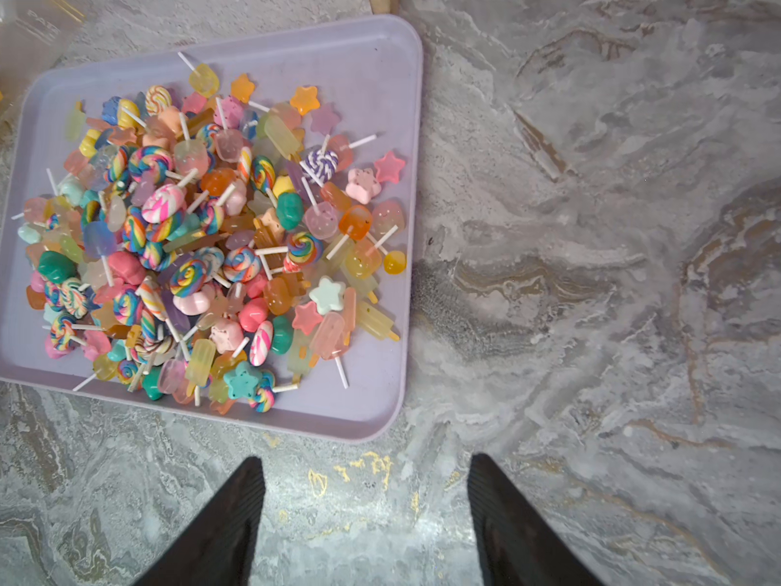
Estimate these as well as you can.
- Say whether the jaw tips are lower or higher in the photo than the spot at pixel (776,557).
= higher
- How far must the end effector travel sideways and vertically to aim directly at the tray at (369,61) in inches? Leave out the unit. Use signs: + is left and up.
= (-0.1, 4.6)
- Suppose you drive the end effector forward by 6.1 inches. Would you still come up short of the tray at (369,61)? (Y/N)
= Y
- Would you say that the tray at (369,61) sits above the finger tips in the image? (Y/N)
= Y
